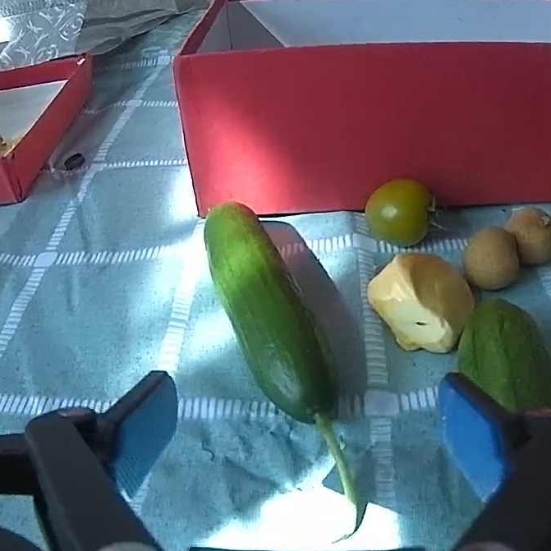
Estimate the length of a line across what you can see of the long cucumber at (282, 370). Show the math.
Physical size ≈ 2.9 cm
Edges: (255, 382), (325, 353)
Size in the image = √((325 - 255)² + (382 - 353)²) = 76 px
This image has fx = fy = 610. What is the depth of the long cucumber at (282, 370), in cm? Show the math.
Distance = focal length × physical size / size in the image = 610 × 2.9 / 76 = 23.3 cm
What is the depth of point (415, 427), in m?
0.220
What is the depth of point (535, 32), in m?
0.449
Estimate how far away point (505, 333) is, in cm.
21.2
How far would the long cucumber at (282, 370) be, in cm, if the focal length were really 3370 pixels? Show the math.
Distance = focal length × physical size / size in the image = 3370 × 2.9 / 76 = 128.6 cm
